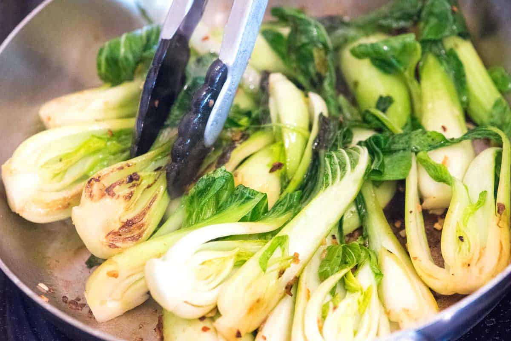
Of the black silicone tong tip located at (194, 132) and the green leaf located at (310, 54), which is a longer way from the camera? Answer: the green leaf
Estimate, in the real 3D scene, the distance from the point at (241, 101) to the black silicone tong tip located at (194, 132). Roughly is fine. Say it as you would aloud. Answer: three inches
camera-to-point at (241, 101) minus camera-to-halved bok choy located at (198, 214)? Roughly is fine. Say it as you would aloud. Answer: three inches
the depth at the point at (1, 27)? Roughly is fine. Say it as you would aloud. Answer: seventeen inches
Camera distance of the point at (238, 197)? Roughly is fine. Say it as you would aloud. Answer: thirteen inches
